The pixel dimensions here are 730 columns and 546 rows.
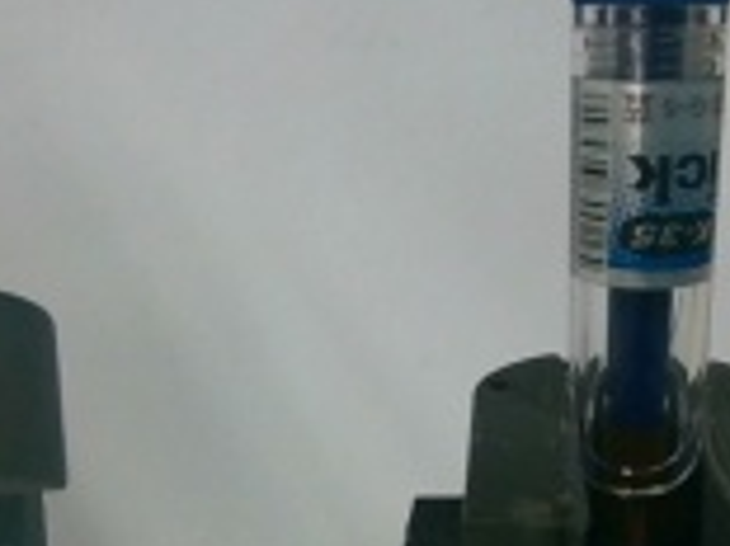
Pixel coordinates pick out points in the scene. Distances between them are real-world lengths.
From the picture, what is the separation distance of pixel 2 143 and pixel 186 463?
14.5cm

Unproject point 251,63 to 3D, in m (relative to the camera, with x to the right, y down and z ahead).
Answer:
(-0.038, -0.073, 0.385)

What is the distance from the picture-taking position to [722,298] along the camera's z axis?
0.989 ft

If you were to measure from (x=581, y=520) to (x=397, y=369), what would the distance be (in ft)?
0.749

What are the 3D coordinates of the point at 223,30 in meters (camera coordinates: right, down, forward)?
(-0.049, -0.087, 0.396)

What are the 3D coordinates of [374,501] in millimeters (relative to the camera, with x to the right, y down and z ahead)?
(3, 63, 281)

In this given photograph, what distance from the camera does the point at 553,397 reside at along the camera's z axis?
0.324 feet

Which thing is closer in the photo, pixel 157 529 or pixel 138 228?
pixel 157 529

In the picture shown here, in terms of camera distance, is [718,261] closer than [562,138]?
Yes

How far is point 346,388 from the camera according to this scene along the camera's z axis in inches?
11.93

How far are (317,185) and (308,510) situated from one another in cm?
11.5

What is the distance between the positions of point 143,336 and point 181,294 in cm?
1.8

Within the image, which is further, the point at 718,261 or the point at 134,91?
the point at 134,91

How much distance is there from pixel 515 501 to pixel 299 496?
21.4 cm

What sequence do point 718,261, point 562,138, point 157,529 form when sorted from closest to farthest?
point 157,529 < point 718,261 < point 562,138

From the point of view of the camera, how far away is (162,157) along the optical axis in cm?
36.5

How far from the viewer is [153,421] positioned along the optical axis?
0.306m

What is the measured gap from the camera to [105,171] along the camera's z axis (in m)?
0.365

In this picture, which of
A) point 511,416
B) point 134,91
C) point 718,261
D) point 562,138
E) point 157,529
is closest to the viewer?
point 511,416

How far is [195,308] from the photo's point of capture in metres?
0.327

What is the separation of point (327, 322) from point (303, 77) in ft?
0.339

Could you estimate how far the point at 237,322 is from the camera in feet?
1.057

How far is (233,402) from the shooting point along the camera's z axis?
30.6cm
